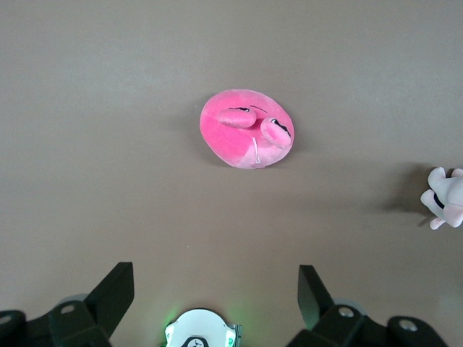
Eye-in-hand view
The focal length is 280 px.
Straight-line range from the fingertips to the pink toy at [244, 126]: 32.2 centimetres.
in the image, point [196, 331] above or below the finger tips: Below.
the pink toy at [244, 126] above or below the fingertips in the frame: Above.
